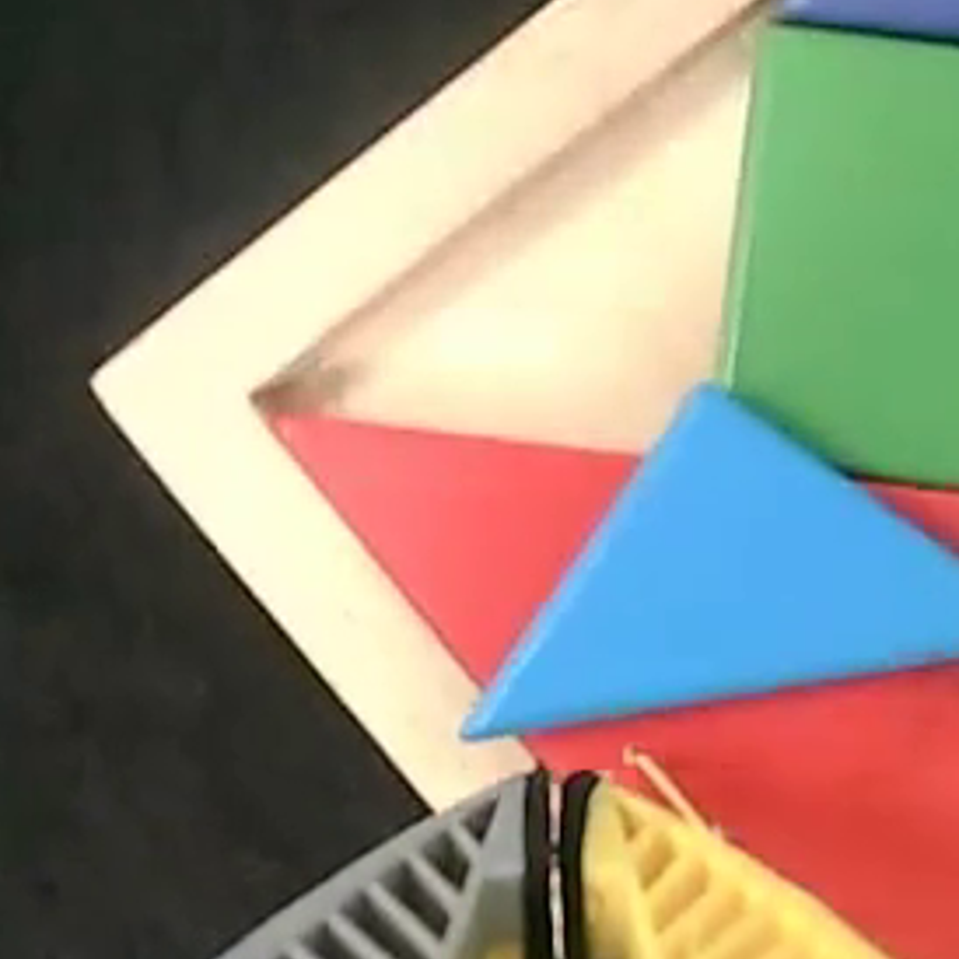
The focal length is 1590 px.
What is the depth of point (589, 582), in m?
0.130
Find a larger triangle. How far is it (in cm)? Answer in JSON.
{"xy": [894, 817], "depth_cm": 13.5}
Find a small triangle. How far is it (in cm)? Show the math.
Pixel: (754, 579)
Opposite edges: (708, 385), (759, 692)
Span in the image = √((759 - 708)² + (692 - 385)²) = 311 px
True span ≈ 2.5 cm
Depth = focal length · true span / span in the image = 1590 · 2.5 / 311 = 12.8 cm
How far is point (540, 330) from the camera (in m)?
0.136
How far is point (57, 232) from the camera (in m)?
0.140
